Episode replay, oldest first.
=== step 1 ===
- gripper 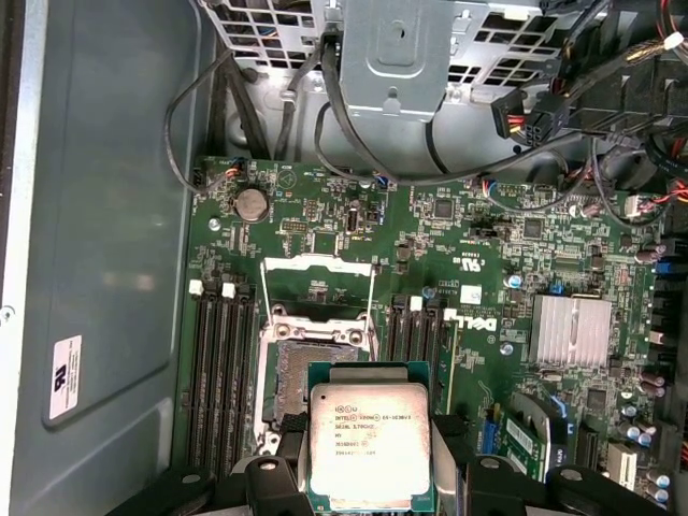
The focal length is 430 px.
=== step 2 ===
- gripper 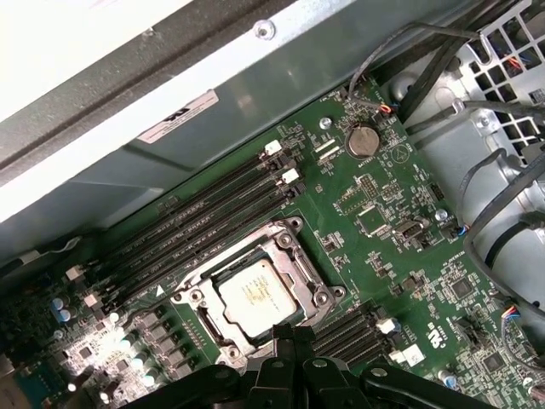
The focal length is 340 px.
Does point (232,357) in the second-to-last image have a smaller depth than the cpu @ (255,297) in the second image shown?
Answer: No.
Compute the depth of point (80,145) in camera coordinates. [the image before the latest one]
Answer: 0.165 m.
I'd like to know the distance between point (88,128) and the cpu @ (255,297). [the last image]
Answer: 0.167 m.
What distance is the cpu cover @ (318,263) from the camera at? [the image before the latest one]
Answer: 0.274 m.
